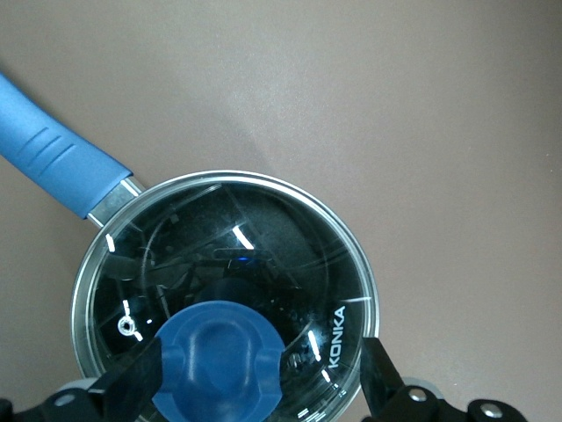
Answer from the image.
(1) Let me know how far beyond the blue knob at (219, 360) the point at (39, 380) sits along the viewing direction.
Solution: 123 mm
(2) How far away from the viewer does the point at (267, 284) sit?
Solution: 220 mm
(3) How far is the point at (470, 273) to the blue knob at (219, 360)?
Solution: 234 mm
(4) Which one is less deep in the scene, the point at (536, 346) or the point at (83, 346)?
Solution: The point at (83, 346)
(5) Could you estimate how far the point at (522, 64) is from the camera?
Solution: 274 mm
